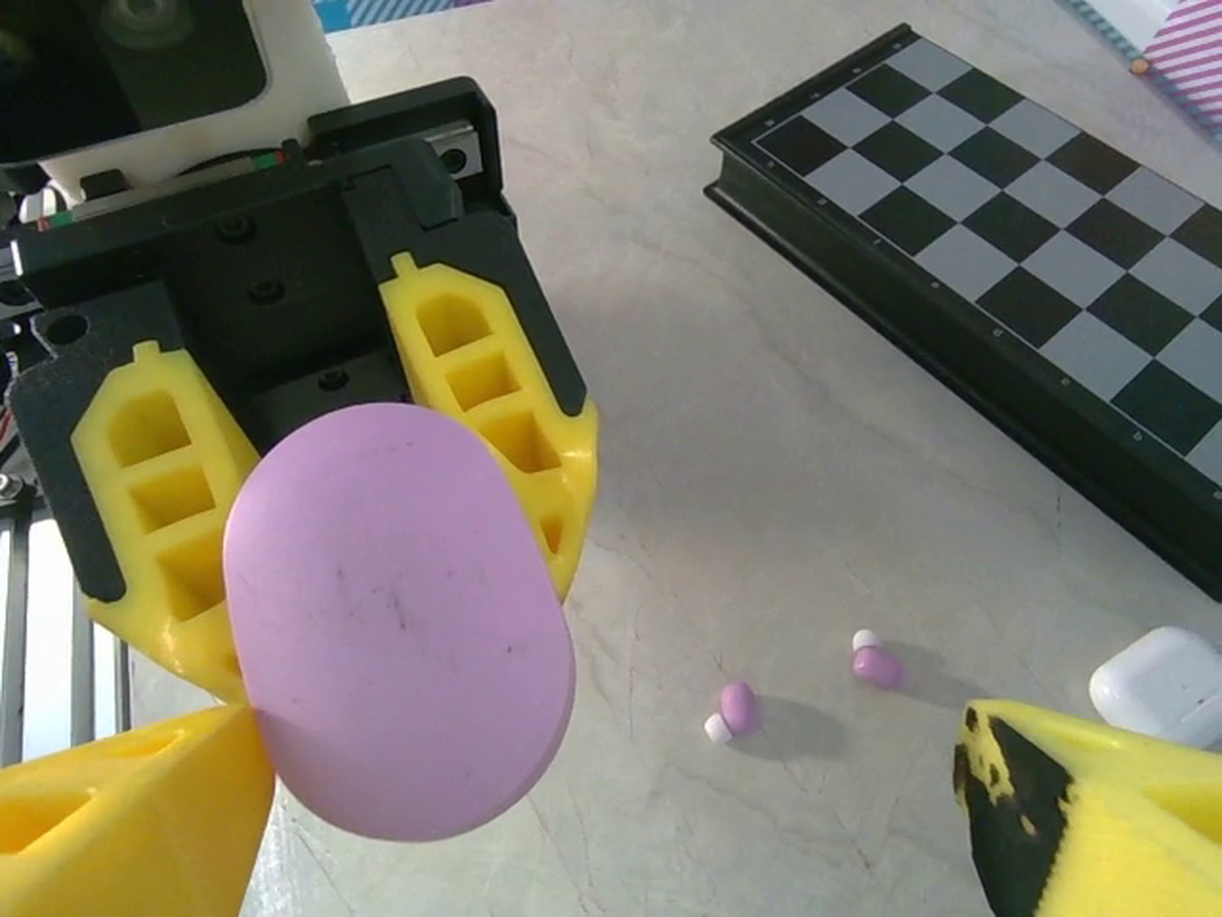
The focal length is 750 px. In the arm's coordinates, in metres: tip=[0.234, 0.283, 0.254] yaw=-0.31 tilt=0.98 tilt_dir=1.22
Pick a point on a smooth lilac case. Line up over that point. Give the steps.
Smooth lilac case: pixel (398, 621)
Spot straight below the gripper: (583, 845)
Offset right in the image ≈ -0.026 m
Offset up in the image ≈ 0.014 m
Image right, in the arm's axes = (cos(yaw), sin(yaw)) = (cos(-0.31), sin(-0.31)) = (0.952, -0.305)
Image up, in the arm's axes = (-sin(yaw), cos(yaw)) = (0.305, 0.952)
Move = offset right · image right + offset up · image up = -0.026 · (0.952, -0.305) + 0.014 · (0.305, 0.952) = (-0.020, 0.021) m
Target = tip + move = (0.234, 0.283) + (-0.020, 0.021) = (0.214, 0.304) m
Length of the move = √((-0.020)² + 0.021²) = 0.029 m
Already lined up (within 0.02 m)? 0.029 ≥ 0.02, so no
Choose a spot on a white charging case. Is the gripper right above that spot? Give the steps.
White charging case: pixel (1161, 682)
Spot straight below the gripper: (583, 845)
Offset right in the image ≈ 0.242 m
Offset up in the image ≈ 0.058 m
Image right, in the arm's axes = (cos(yaw), sin(yaw)) = (cos(-0.31), sin(-0.31)) = (0.952, -0.305)
Image up, in the arm's axes = (-sin(yaw), cos(yaw)) = (0.305, 0.952)
Move = offset right · image right + offset up · image up = 0.242 · (0.952, -0.305) + 0.058 · (0.305, 0.952) = (0.248, -0.019) m
Target = tip + move = (0.234, 0.283) + (0.248, -0.019) = (0.482, 0.264) m
Length of the move = √(0.248² + (-0.019)²) = 0.249 m
Lined up (within 0.02 m)? 0.249 ≥ 0.02, so no
